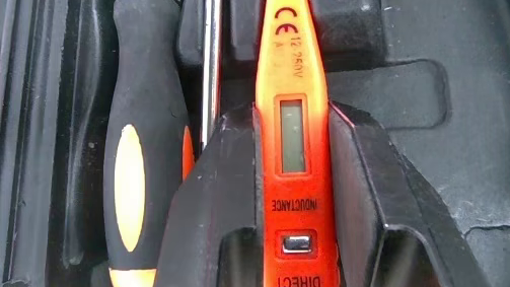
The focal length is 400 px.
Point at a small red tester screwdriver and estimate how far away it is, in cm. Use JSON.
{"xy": [292, 125], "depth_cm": 9.2}
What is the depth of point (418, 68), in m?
0.110
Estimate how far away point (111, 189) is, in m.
0.101
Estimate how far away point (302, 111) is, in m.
0.093
